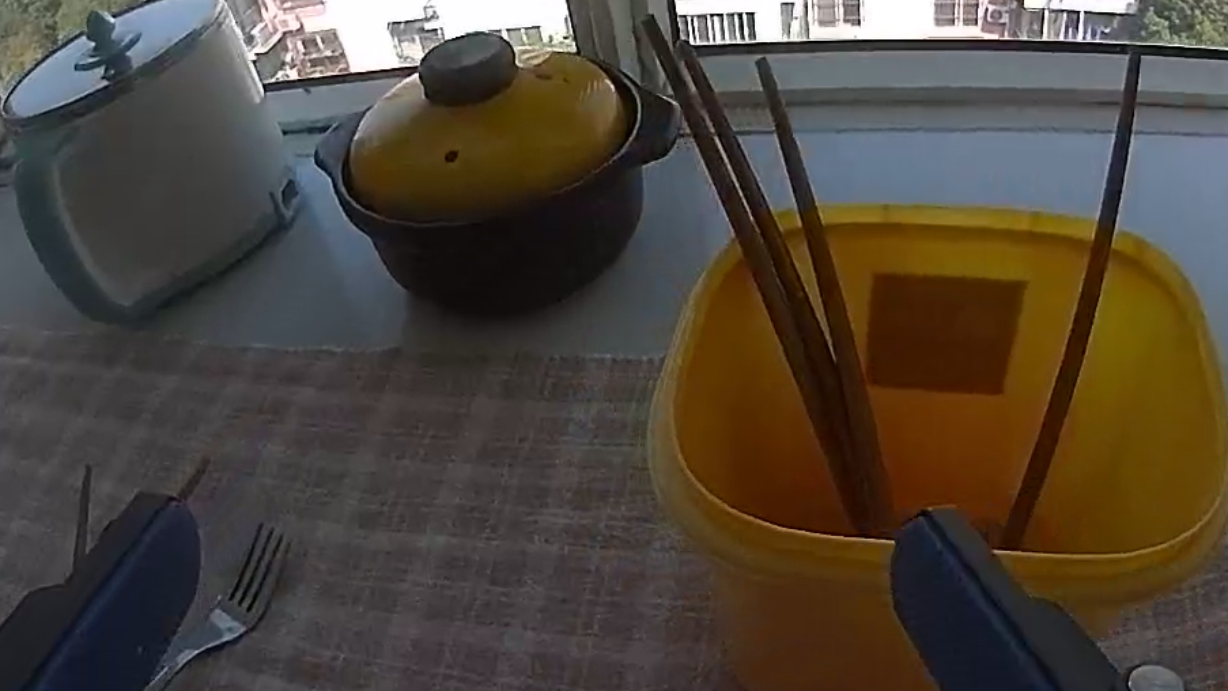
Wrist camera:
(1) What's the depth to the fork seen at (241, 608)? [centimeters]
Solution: 32.5 cm
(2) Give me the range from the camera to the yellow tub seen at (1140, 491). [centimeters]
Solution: 18.5 cm
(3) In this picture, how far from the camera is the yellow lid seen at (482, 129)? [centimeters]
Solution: 39.6 cm
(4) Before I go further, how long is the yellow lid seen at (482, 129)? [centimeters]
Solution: 14.2 cm
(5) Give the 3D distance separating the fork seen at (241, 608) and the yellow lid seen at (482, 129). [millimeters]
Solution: 247 mm
